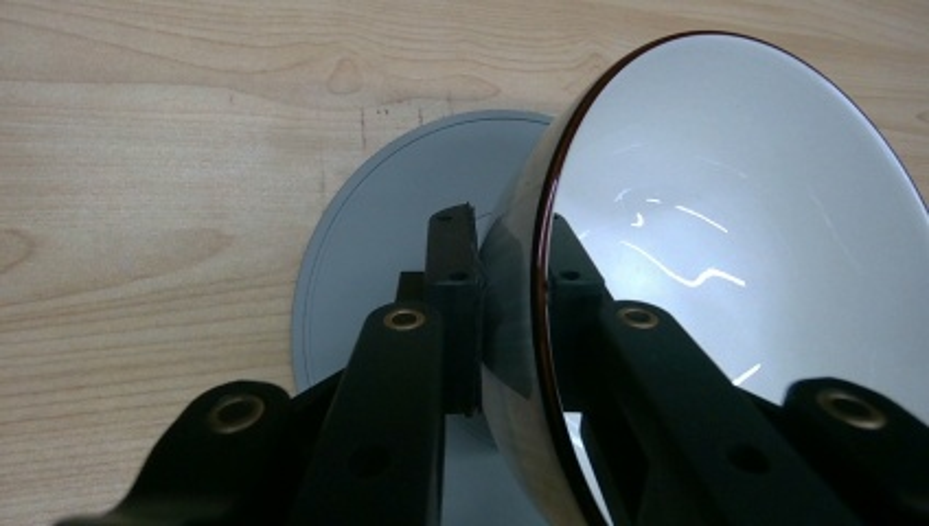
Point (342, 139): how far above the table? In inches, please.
0.0
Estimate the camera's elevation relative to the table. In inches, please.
6.1
